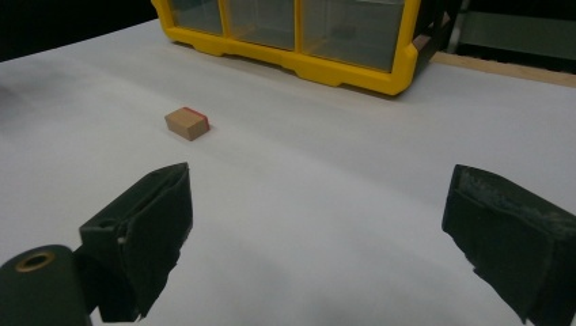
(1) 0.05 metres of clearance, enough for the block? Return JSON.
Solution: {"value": true}
